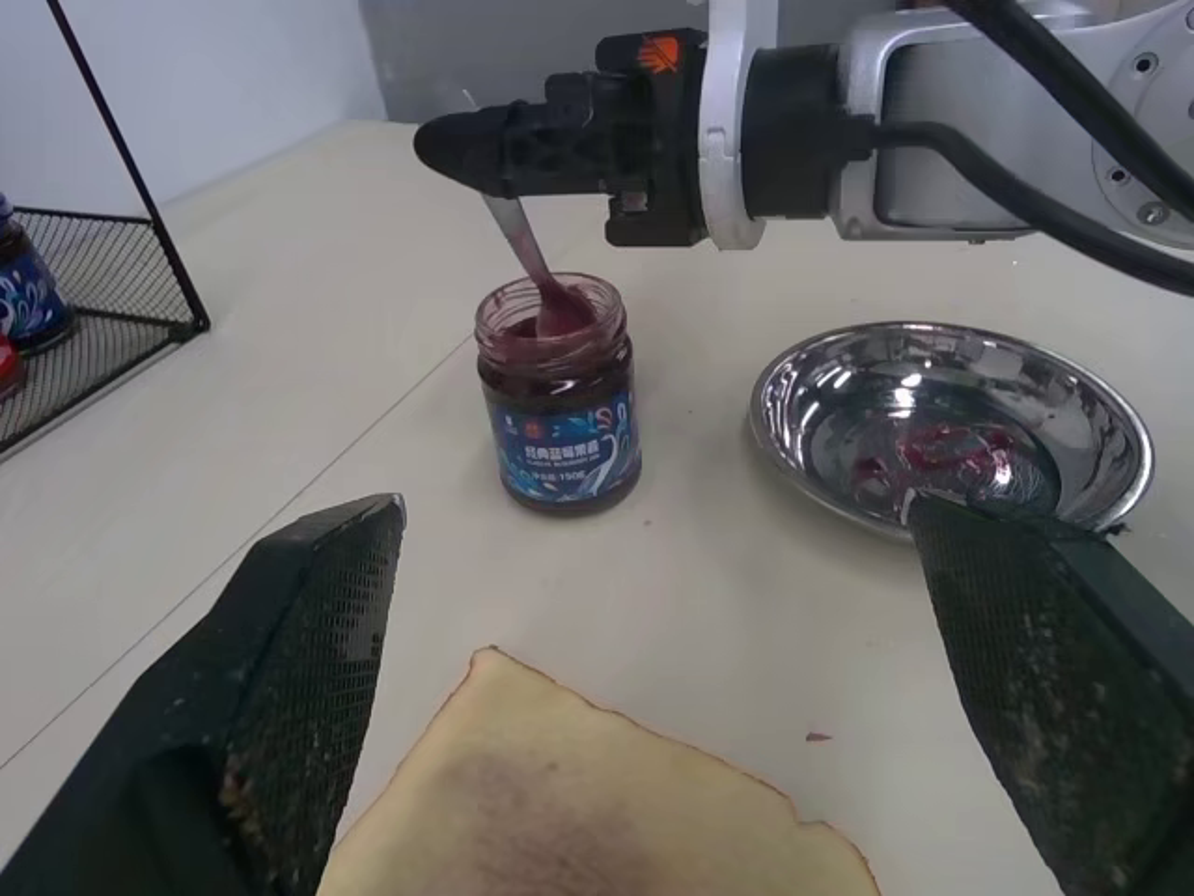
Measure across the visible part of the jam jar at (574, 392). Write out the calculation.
True span ≈ 4.9 cm
Edge pixels: (488, 400), (631, 388)
Apparent span = √((631 − 488)² + (400 − 388)²) = 144 px
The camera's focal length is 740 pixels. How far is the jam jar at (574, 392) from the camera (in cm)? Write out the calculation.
Depth = focal length × true span / apparent span = 740 × 4.9 / 144 = 25.2 cm
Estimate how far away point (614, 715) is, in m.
0.206
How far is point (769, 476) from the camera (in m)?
0.287
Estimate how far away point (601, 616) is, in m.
0.243
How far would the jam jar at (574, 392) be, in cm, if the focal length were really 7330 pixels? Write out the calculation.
Depth = focal length × true span / apparent span = 7330 × 4.9 / 144 = 249.4 cm
